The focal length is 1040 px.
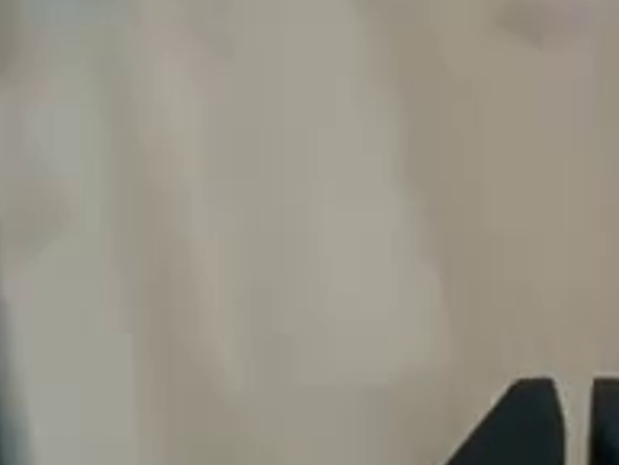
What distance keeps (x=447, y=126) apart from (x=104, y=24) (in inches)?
5.91

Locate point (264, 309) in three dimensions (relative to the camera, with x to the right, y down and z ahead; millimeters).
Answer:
(-14, 28, 383)

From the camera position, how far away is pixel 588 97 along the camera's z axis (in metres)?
0.33

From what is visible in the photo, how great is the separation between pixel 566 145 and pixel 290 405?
13.3 cm

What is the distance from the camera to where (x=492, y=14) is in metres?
0.35

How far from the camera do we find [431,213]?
35.3 cm

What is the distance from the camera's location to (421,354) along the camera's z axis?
13.86 inches

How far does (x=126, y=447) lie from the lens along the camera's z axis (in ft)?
1.34

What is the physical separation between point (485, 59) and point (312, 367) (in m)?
0.12

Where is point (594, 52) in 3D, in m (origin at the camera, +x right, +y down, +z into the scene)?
(0.092, -0.058, 0.328)

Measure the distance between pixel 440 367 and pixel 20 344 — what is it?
179 millimetres

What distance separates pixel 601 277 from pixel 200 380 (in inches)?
6.06

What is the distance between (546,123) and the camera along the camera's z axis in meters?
0.34

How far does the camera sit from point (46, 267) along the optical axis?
1.418 ft

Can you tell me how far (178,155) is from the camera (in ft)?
1.33

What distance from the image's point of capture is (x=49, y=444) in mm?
427

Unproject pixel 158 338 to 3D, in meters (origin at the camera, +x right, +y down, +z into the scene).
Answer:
(-0.054, 0.039, 0.404)
